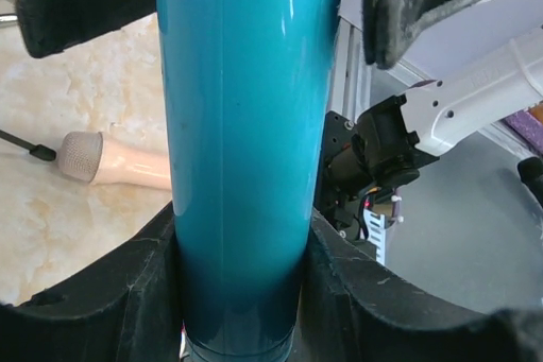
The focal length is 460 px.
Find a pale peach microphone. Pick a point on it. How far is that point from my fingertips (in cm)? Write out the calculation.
Where the fingertips would meet: pixel (239, 214), depth ≈ 14.9 cm
Pale peach microphone: pixel (95, 159), depth ≈ 41.0 cm
Ahead = object depth − fingertip depth = 41.0 − 14.9 = 26.1 cm
Right of the fingertips ≈ -12.8 cm
Down from the fingertips ≈ -1.5 cm
Total distance = √(ahead² + right² + down²) = √(26.1² + (-12.8)² + (-1.5)²) = 29.1 cm
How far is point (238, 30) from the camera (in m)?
0.076
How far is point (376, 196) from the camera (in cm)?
62.9
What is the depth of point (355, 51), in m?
0.769
